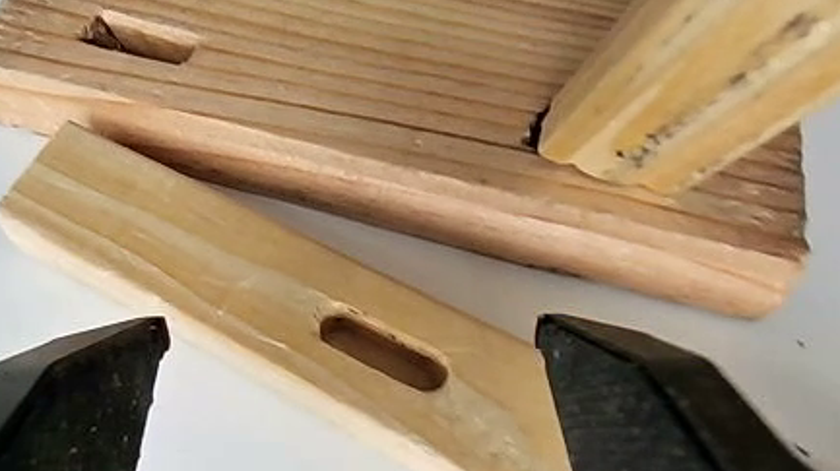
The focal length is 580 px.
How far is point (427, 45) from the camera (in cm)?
18.4
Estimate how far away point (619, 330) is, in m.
0.09
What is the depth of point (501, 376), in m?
0.13
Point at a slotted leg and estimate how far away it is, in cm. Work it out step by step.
Position in the image: (355, 355)
Opposite edges: (289, 394), (362, 266)
Size in the image = √((362 − 289)² + (394 − 266)²) = 147 px
Actual size ≈ 3.6 cm
Depth = focal length × actual size / size in the image = 580 × 3.6 / 147 = 14.2 cm
